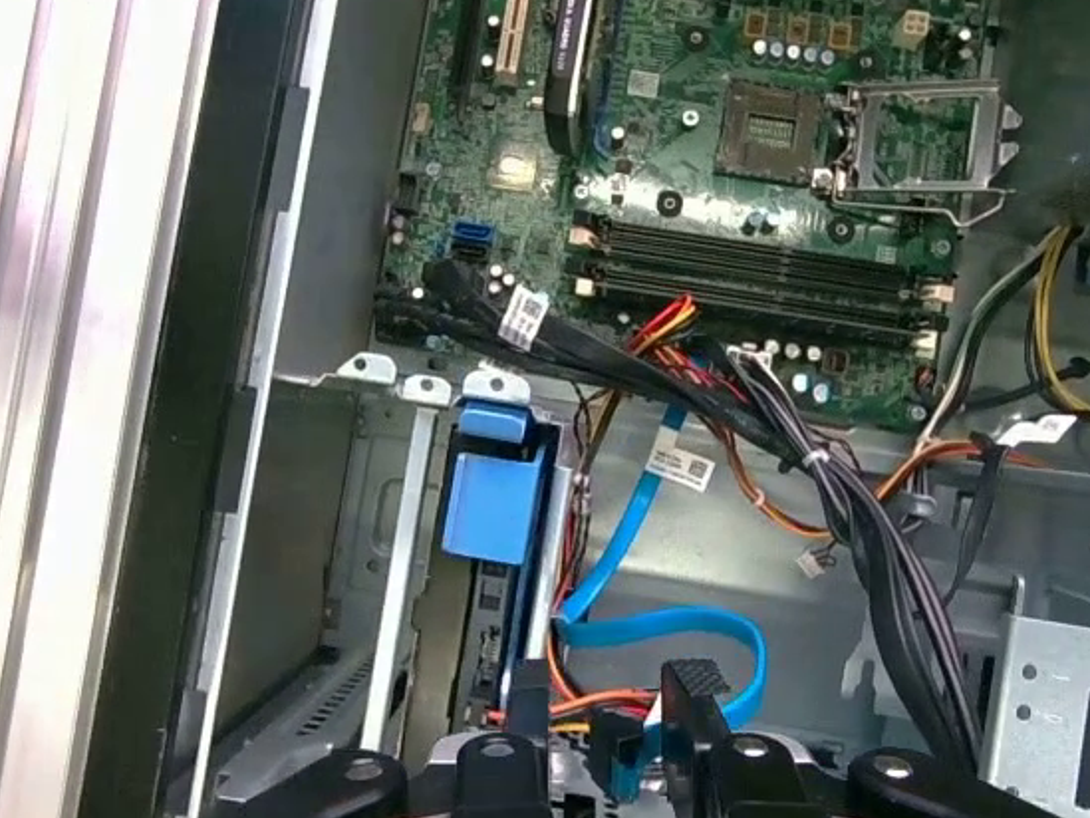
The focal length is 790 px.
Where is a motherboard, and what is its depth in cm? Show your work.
Pixel: (733, 106)
Edges: (418, 73), (990, 178)
Size in the image = √((990 − 418)² + (178 − 73)²) = 582 px
Real size ≈ 24.7 cm
Distance from the camera = focal length × real size / size in the image = 790 × 24.7 / 582 = 33.5 cm
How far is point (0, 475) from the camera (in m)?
0.374
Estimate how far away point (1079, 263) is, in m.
0.345
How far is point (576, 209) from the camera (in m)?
0.328
